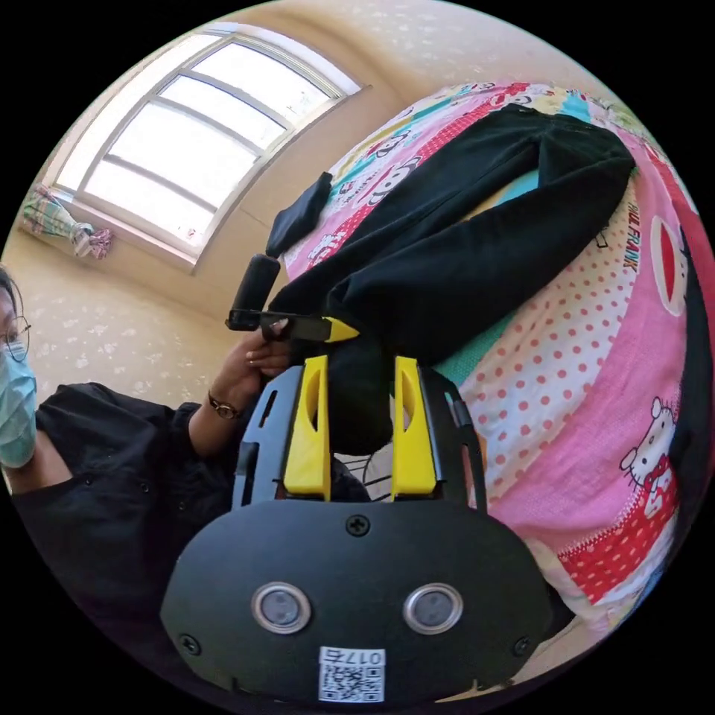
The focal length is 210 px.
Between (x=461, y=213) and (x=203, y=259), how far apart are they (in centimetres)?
191.9

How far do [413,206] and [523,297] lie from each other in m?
0.311

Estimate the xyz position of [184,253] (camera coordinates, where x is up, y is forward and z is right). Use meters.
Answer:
(0.976, 1.276, -1.516)

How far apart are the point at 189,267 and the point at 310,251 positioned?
4.957 ft

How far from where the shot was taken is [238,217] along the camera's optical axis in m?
1.276

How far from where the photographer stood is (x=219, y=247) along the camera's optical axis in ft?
4.415

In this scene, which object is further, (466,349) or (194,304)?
(194,304)

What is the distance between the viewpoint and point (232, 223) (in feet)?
4.182

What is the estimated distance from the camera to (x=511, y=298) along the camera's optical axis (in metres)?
0.195

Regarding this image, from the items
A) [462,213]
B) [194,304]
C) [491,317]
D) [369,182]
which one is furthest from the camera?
[194,304]

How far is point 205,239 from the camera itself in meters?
1.289

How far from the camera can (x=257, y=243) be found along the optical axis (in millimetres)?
1487

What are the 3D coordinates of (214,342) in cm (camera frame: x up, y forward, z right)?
(19.2, 149.3, -119.5)

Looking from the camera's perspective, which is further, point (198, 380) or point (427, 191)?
point (198, 380)

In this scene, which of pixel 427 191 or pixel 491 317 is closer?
pixel 491 317

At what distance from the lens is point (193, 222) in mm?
1220

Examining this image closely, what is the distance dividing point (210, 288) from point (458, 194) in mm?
1982

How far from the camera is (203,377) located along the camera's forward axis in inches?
44.42

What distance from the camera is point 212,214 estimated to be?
1279 mm

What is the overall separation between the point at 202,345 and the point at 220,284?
60.5 centimetres

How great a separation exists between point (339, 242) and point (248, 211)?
4.781ft

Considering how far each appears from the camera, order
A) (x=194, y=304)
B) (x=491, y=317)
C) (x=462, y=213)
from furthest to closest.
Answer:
1. (x=194, y=304)
2. (x=462, y=213)
3. (x=491, y=317)

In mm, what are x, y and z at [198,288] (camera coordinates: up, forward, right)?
(682, 1454, -1418)
